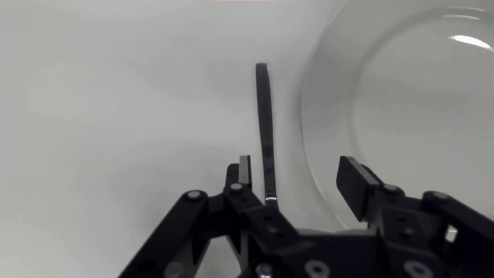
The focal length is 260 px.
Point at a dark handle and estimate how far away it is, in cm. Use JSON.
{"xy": [266, 119], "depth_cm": 22.2}
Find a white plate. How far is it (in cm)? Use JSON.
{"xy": [332, 96], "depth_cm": 20.6}
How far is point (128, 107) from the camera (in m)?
0.23
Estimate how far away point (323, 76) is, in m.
0.20
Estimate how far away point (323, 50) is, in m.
0.20
